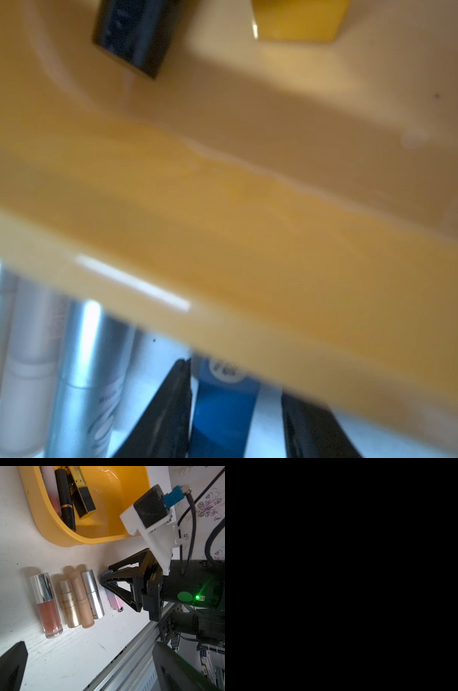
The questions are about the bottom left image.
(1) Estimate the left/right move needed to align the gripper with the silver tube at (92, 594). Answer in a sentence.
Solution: Relative to the jaws, the side-to-side position of the silver tube at (92, 594) is 0.2 centimeters to the left.
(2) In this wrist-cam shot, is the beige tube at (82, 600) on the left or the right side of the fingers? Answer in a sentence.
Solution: Compared with the jaws, the beige tube at (82, 600) is off to the left.
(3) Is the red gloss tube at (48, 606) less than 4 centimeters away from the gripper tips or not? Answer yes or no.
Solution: No.
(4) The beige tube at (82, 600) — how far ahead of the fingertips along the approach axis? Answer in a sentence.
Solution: The approach-axis offset between the TCP and the beige tube at (82, 600) is 9.1 centimeters.
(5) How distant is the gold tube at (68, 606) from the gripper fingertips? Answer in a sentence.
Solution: From the end effector fingertips to the gold tube at (68, 606) it is 8.9 centimeters.
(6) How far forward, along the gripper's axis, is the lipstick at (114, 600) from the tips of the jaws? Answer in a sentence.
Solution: The fingertips would draw level with the lipstick at (114, 600) after a forward move of 12.7 centimeters.
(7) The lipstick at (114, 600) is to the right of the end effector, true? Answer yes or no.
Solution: Yes.
